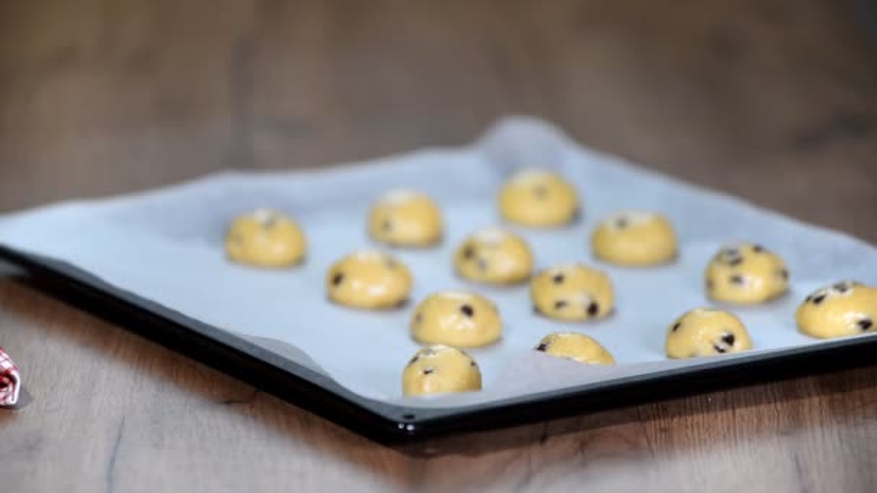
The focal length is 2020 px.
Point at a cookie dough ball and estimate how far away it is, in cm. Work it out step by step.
Position in the image: (706, 335)
Edges: (667, 338), (747, 332)
Span in the image = √((747 − 667)² + (338 − 332)²) = 80 px
Actual span ≈ 3.8 cm
Depth = focal length × actual span ÷ span in the image = 2020 × 3.8 ÷ 80 = 96.0 cm
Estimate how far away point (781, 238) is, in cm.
109.1
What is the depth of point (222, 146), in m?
1.30
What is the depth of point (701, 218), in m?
1.15
